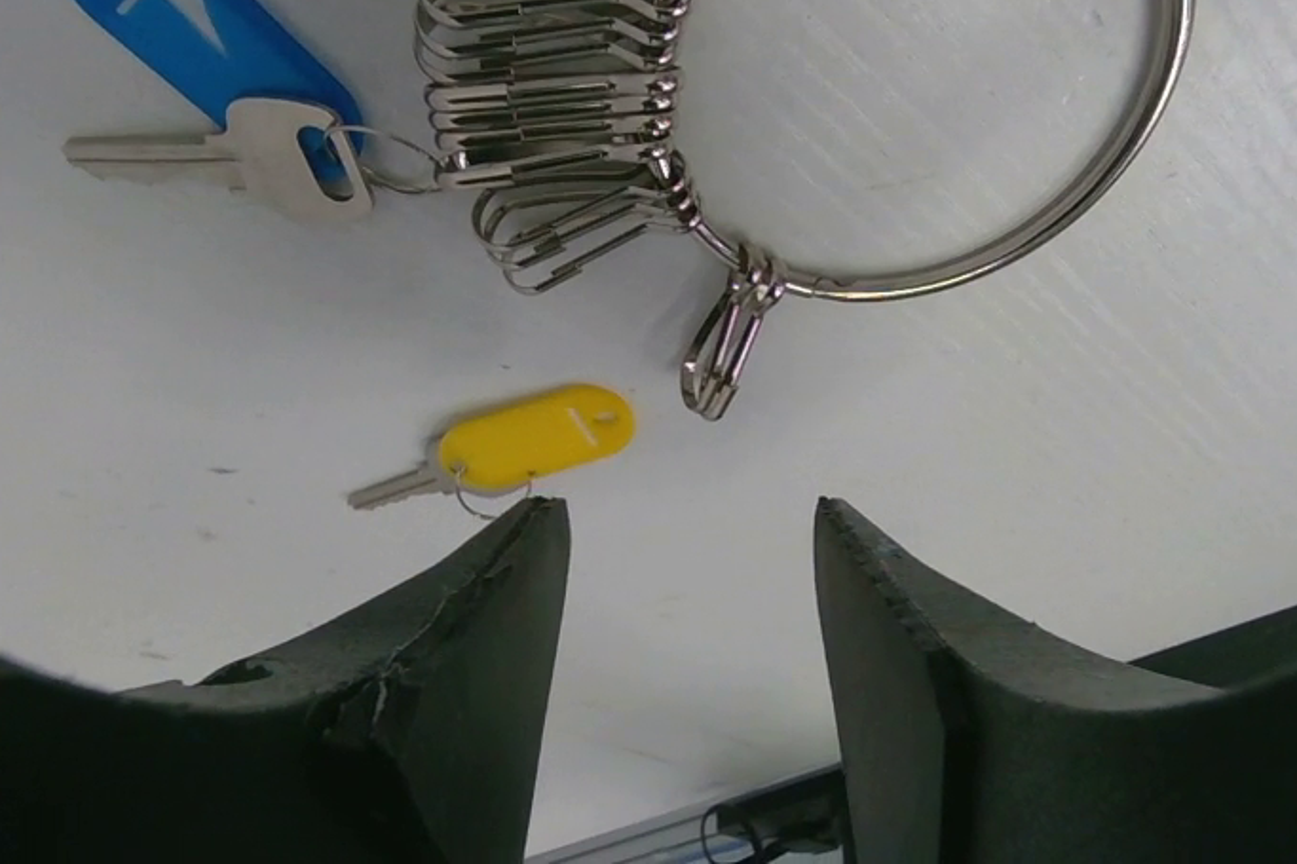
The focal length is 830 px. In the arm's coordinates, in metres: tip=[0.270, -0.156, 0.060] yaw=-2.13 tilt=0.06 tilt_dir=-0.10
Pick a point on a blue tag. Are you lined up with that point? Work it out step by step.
Blue tag: at (168, 0)
Spot straight below the gripper: (695, 365)
Offset right in the image ≈ -0.078 m
Offset up in the image ≈ 0.076 m
Image right, in the arm's axes = (cos(yaw), sin(yaw)) = (cos(-2.13), sin(-2.13)) = (-0.531, -0.848)
Image up, in the arm's axes = (-sin(yaw), cos(yaw)) = (0.848, -0.531)
Move = offset right × image right + offset up × image up = -0.078 × (-0.531, -0.848) + 0.076 × (0.848, -0.531) = (0.106, 0.026) m
New position = tip + move = (0.270, -0.156) + (0.106, 0.026) = (0.376, -0.130) m
Distance to move = √(0.106² + 0.026²) = 0.109 m
Lined up (within 0.02 m)? 0.109 ≥ 0.02, so no
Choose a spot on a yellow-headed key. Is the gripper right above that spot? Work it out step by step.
Yellow-headed key: at (564, 428)
Spot straight below the gripper: (695, 365)
Offset right in the image ≈ -0.030 m
Offset up in the image ≈ -0.020 m
Image right, in the arm's axes = (cos(yaw), sin(yaw)) = (cos(-2.13), sin(-2.13)) = (-0.531, -0.848)
Image up, in the arm's axes = (-sin(yaw), cos(yaw)) = (0.848, -0.531)
Move = offset right × image right + offset up × image up = -0.030 × (-0.531, -0.848) + (-0.020) × (0.848, -0.531) = (-0.001, 0.036) m
New position = tip + move = (0.270, -0.156) + (-0.001, 0.036) = (0.269, -0.120) m
Distance to move = √((-0.001)² + 0.036²) = 0.036 m
Lined up (within 0.02 m)? 0.036 ≥ 0.02, so no
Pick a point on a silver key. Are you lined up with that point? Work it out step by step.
Silver key: at (251, 160)
Spot straight below the gripper: (695, 365)
Offset right in the image ≈ -0.076 m
Offset up in the image ≈ 0.049 m
Image right, in the arm's axes = (cos(yaw), sin(yaw)) = (cos(-2.13), sin(-2.13)) = (-0.531, -0.848)
Image up, in the arm's axes = (-sin(yaw), cos(yaw)) = (0.848, -0.531)
Move = offset right × image right + offset up × image up = -0.076 × (-0.531, -0.848) + 0.049 × (0.848, -0.531) = (0.082, 0.038) m
New position = tip + move = (0.270, -0.156) + (0.082, 0.038) = (0.352, -0.118) m
Distance to move = √(0.082² + 0.038²) = 0.090 m
Lined up (within 0.02 m)? 0.090 ≥ 0.02, so no
